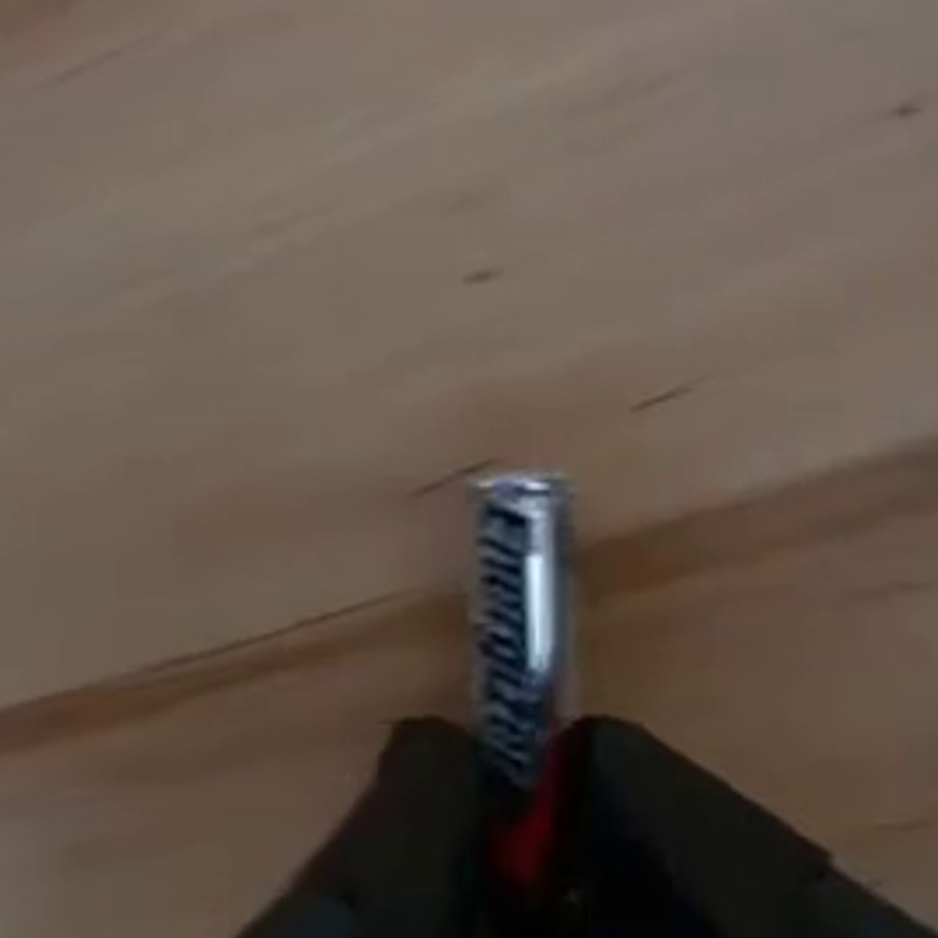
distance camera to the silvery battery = 9.5 cm
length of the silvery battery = 2.6 cm
